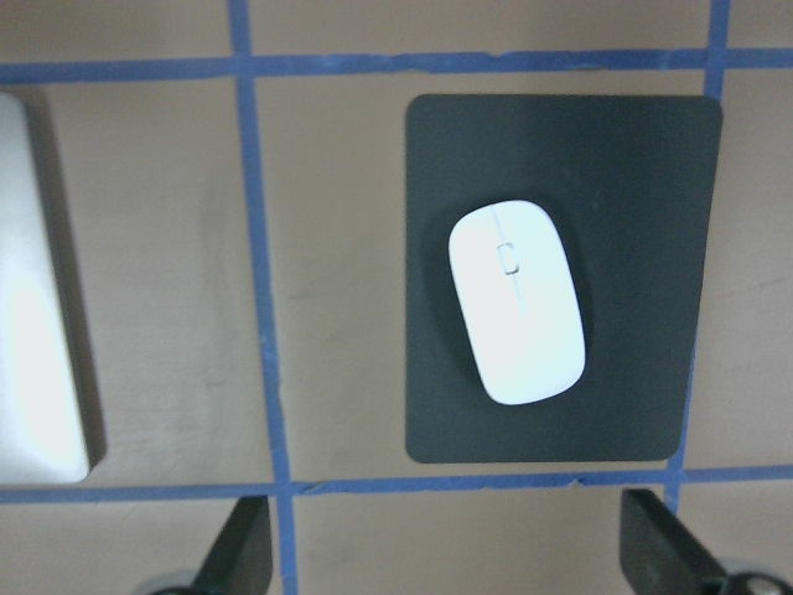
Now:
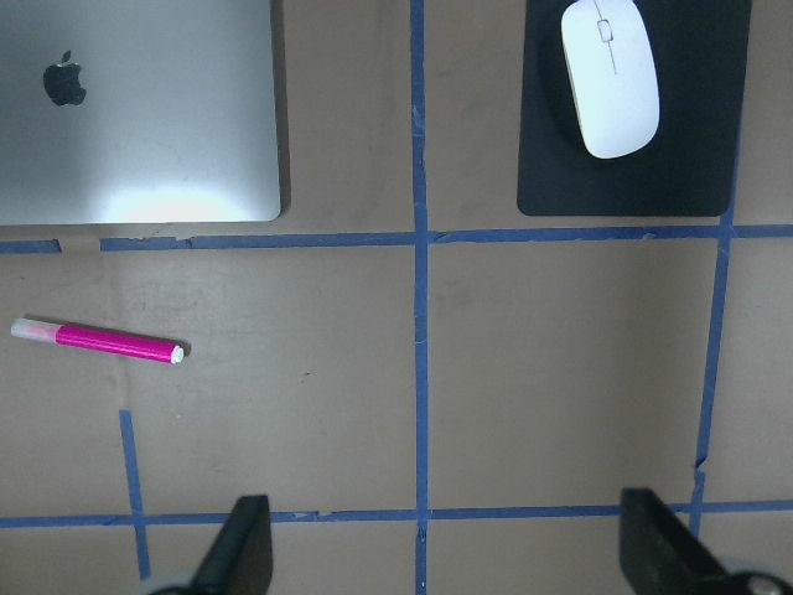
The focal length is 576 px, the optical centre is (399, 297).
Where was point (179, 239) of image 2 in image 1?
out of view
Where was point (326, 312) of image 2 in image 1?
[167, 575]
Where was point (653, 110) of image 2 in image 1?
[577, 353]
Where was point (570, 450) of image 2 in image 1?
out of view
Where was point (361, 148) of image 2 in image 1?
[195, 386]
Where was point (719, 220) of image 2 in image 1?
[665, 463]
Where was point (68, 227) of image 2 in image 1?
out of view
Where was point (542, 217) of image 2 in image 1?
[438, 464]
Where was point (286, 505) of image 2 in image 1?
out of view
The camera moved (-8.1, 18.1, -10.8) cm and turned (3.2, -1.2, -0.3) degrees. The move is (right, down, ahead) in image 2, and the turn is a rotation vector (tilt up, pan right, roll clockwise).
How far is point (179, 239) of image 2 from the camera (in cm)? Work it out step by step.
Same point in image 1: out of view, so can't triangulate
Depth by eye: about 44.8 cm
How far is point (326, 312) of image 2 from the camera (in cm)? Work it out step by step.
Same point in image 1: (167, 575)
Lens distortion: small
Corrected for the turn = (167, 575) rotated by (-3.2, 1.2, 0.3) degrees = (173, 612)
Disparity in y = 612 - 312 = 300 px
Pixels from centre = 612 - 297 = 315 px
Depth = (focal length * move down - pixels from centre * move ahead) / disparity = (576 * 18.1 - 315 * (-10.8)) / 300 = (10425.6 - (-3402)) / 300 = 13827.6 / 300 = 46.1 cm
